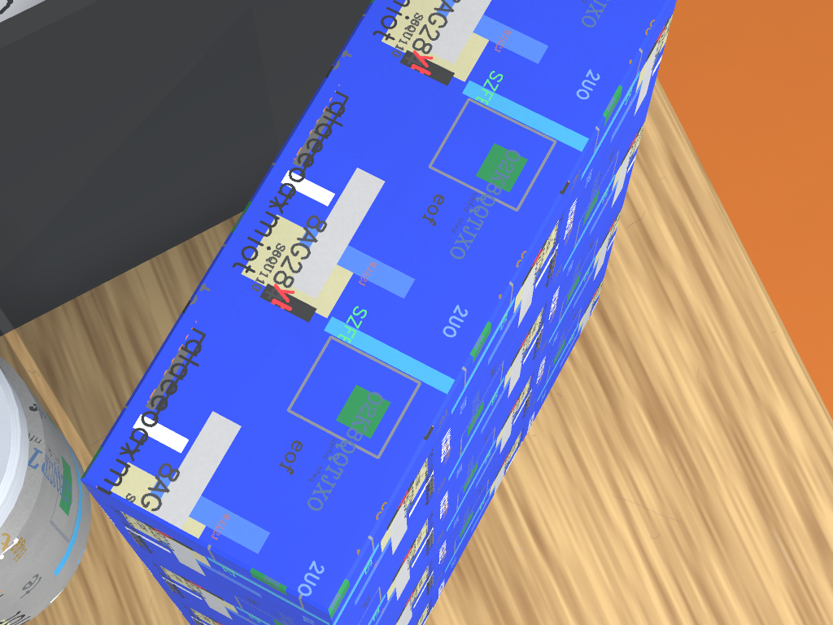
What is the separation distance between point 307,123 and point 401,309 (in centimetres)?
4.6

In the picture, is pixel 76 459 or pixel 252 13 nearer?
pixel 252 13

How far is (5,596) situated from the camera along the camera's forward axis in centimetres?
54.7

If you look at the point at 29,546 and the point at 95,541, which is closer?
the point at 29,546

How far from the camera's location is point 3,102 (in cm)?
48.7

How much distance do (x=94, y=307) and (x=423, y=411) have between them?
26.3cm

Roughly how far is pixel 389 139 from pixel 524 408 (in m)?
0.170

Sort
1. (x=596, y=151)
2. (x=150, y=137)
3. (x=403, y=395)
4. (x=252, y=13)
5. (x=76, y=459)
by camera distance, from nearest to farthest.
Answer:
(x=403, y=395)
(x=596, y=151)
(x=252, y=13)
(x=150, y=137)
(x=76, y=459)

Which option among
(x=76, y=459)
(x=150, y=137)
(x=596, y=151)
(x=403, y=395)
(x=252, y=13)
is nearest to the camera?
(x=403, y=395)

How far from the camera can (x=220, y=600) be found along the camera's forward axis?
44.8 cm

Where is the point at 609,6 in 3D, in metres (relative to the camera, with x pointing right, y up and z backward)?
(0.042, 0.066, -0.410)

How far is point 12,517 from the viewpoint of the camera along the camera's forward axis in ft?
1.690

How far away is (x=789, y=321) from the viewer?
1.262 metres

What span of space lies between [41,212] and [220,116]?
5.9cm

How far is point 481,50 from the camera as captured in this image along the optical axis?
0.407 meters

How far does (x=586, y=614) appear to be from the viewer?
1.934 feet

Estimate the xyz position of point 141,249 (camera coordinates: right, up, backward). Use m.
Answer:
(-0.089, 0.020, -0.616)

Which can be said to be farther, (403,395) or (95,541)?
(95,541)

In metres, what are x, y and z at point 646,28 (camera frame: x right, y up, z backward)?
(0.049, 0.061, -0.408)

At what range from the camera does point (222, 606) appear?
0.460 meters

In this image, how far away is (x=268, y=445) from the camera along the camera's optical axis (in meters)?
0.380

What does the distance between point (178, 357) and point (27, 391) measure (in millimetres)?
155

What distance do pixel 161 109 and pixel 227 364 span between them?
16.9 centimetres
